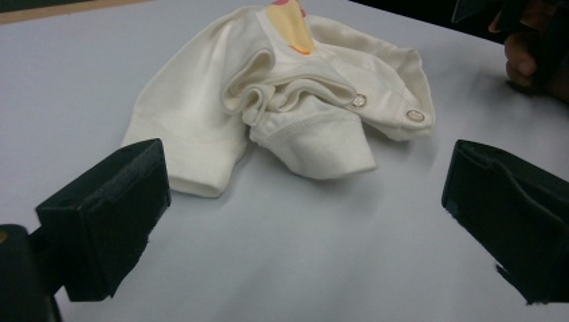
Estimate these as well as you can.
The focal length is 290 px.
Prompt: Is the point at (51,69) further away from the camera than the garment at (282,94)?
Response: yes

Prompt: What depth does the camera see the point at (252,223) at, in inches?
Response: 6.0 in

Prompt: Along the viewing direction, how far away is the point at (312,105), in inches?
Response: 6.7 in

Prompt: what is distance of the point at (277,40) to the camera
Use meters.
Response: 0.226 m

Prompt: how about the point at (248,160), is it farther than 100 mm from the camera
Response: yes

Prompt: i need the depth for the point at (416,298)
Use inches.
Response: 5.2 in

